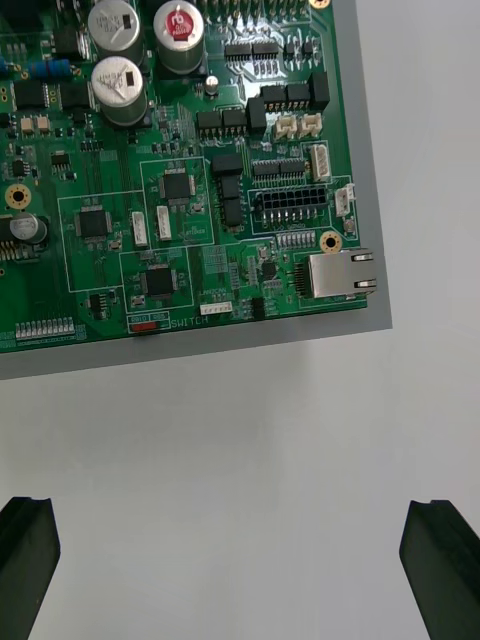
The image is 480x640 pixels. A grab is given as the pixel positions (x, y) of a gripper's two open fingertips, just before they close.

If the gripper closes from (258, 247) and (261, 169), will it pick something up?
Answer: No

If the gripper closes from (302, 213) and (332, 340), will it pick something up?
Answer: Yes

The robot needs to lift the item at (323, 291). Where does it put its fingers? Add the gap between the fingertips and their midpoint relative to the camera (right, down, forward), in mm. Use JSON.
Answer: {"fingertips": [[331, 228], [336, 322]], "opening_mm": 38, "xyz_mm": [40, -18, 158]}

